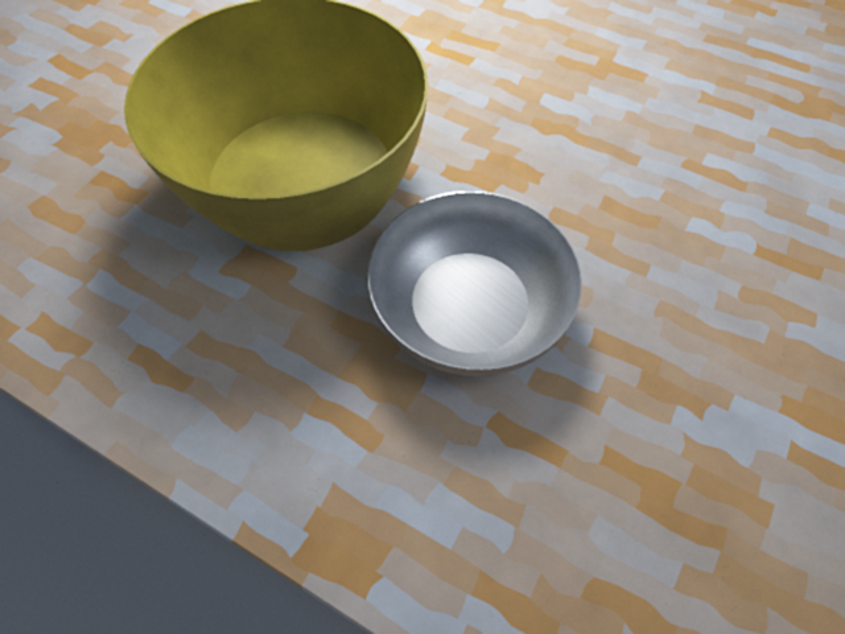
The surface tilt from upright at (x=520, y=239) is 47 deg.
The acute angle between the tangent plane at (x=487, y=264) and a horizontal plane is 1 deg.
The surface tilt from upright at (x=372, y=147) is 90 deg.
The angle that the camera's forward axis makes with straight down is 30 deg.
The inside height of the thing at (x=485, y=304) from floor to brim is 4.6 centimeters.
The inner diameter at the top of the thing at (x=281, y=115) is 25.3 centimeters.
